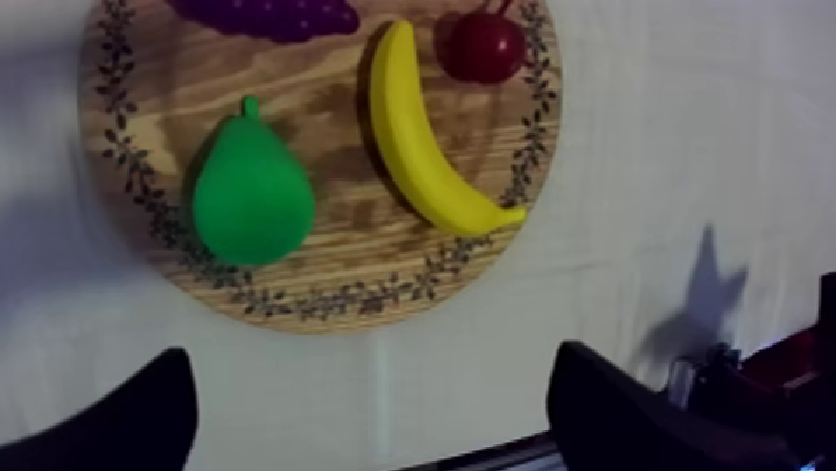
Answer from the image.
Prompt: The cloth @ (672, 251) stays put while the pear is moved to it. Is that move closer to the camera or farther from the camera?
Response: Farther

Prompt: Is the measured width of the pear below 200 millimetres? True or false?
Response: True

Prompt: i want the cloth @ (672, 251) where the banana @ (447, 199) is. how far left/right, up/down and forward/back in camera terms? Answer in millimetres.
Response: Left 257 millimetres, then up 29 millimetres, then back 129 millimetres

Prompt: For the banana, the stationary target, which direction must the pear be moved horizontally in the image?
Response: Right

